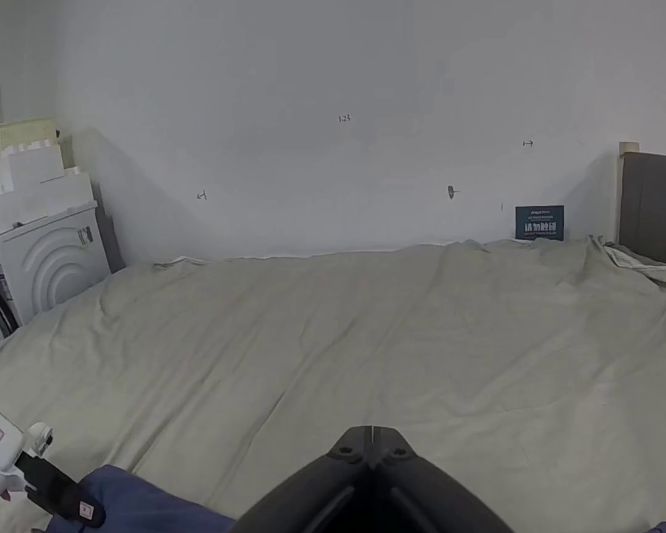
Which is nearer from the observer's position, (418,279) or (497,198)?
(418,279)

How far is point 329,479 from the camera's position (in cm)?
7.6

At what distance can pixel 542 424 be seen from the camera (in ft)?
1.16

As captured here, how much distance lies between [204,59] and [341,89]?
588mm

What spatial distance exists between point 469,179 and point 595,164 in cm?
45.8

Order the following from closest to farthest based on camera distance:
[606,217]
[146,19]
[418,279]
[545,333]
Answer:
[545,333] → [418,279] → [606,217] → [146,19]

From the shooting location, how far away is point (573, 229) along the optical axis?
1.02 m

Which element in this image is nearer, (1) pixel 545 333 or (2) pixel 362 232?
(1) pixel 545 333

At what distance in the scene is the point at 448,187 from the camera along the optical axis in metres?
1.11

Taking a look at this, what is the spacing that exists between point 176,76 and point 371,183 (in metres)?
0.94

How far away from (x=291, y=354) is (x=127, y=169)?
54.34 inches

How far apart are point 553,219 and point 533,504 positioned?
1.03 meters

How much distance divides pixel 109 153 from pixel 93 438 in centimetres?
148.9

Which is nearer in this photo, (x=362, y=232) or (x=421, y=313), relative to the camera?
(x=421, y=313)

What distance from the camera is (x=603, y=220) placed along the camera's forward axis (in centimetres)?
97.6

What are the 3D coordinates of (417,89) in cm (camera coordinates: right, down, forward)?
(26.1, -58.1, 103.4)

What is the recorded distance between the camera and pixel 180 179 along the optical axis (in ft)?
4.57

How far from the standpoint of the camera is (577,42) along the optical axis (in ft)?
2.67

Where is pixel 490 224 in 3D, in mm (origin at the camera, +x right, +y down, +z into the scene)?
(532, -148, 1109)

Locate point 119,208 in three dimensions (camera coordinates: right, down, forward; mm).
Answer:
(-1066, -291, 1544)

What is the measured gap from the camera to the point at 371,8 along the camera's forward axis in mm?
974

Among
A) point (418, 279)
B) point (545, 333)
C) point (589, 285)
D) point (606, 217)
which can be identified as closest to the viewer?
point (545, 333)

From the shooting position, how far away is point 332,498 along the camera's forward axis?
6.9cm
